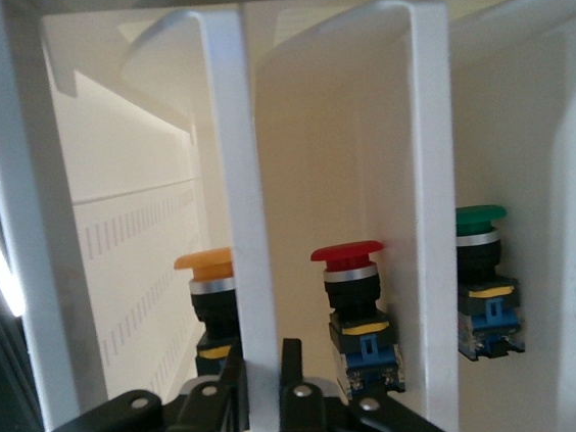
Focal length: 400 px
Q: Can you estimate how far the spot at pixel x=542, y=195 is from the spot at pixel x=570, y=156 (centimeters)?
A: Roughly 2.5 centimeters
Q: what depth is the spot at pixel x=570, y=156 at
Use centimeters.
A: Roughly 15.8 centimeters
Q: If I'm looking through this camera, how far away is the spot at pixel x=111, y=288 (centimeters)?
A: Roughly 18.0 centimeters
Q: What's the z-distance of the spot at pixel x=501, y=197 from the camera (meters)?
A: Roughly 0.209 meters
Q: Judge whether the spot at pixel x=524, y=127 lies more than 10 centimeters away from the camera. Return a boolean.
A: True
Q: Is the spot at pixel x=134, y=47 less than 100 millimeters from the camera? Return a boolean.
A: False
